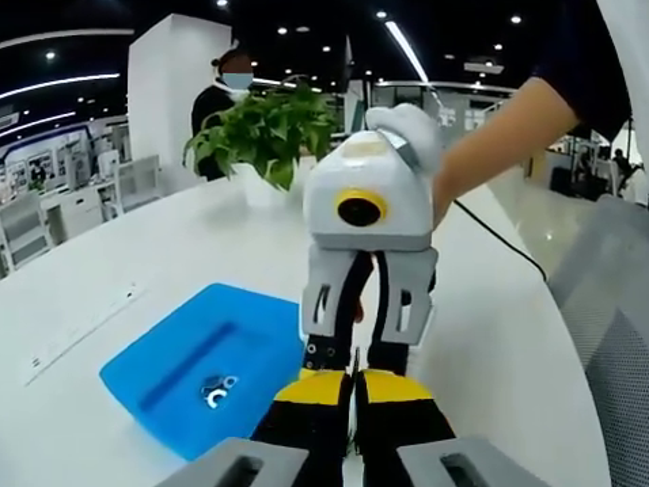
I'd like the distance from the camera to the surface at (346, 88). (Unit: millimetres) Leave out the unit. 1991
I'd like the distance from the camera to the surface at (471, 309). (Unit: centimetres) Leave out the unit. 30.4
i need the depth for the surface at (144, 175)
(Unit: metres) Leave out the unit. 2.191
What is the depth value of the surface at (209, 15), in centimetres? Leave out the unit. 258.1
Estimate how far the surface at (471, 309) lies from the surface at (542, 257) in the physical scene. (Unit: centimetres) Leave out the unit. 276.7
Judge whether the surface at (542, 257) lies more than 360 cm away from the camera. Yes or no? no
